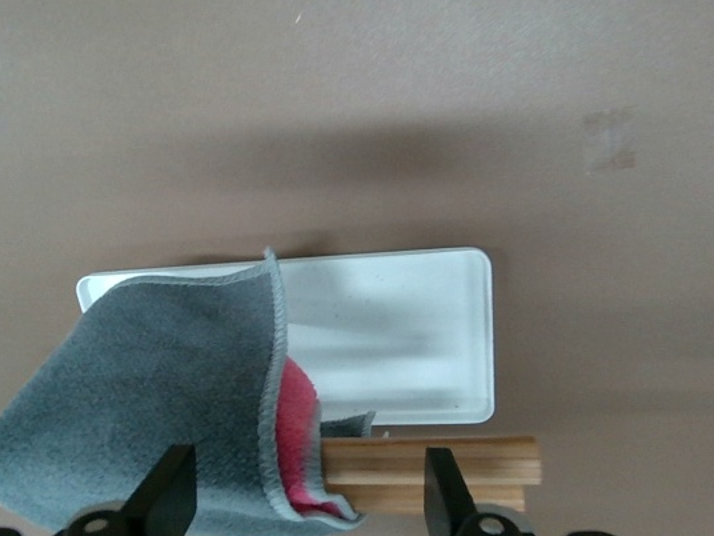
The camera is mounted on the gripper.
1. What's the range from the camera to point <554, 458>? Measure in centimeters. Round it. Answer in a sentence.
I'd estimate 32 cm.
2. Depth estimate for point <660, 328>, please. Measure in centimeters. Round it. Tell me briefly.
Roughly 28 cm.
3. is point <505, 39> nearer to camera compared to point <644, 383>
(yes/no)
Yes
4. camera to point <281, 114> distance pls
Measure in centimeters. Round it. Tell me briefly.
Roughly 27 cm.
